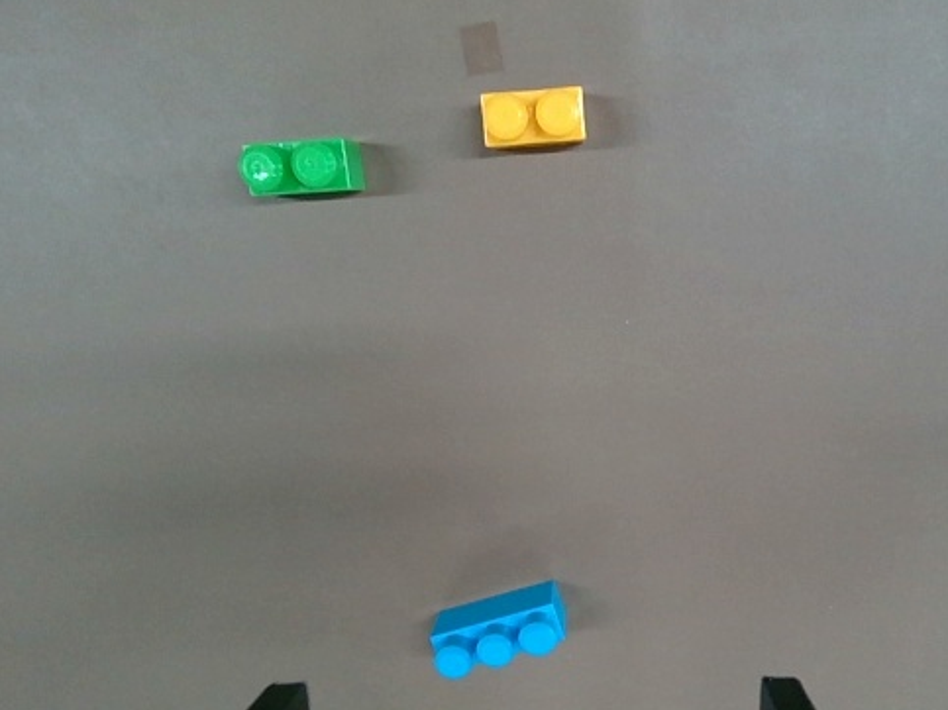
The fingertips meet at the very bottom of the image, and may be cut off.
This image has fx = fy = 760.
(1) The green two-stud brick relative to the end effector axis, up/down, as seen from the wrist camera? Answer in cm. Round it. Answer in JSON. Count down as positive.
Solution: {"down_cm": -18}
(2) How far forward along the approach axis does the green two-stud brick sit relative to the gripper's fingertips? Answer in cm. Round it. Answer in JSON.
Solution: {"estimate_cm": 31}
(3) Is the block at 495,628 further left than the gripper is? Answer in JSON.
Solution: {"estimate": true}
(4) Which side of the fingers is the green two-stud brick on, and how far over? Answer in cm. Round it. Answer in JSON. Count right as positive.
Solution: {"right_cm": -16}
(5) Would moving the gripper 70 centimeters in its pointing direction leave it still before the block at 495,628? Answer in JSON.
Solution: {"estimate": false}
